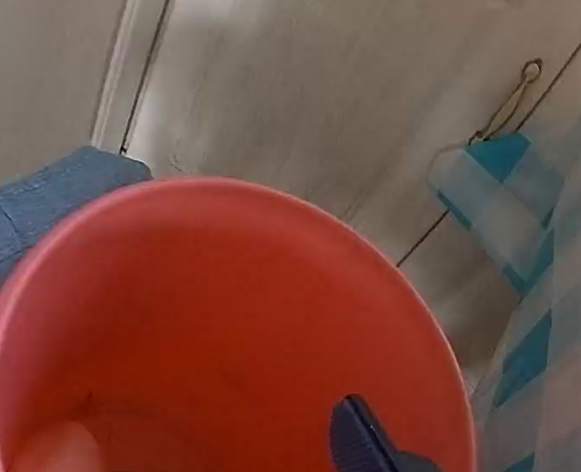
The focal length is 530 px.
[request] distance from the surface at (2, 139) to the surface at (182, 257) in meters? Reply in plain English.
[reply] Around 0.346 metres, point to point.
[request] Next, the distance between the surface at (299, 405) and the surface at (404, 295). Measure in meters. Reply in plain English.
[reply] 0.105 metres or so.
[request] What distance separates the surface at (404, 295) from the camera in meters? Reply in plain English.
[reply] Roughly 0.258 metres from the viewpoint.
[request] how far the surface at (394, 311) from the surface at (229, 353)
Measure in meters. Reply in plain English.
[reply] Around 0.112 metres, point to point.
[request] Does the surface at (2, 139) fall at a range of less than 0.3 metres from the camera? Reply YES or NO.
[reply] NO
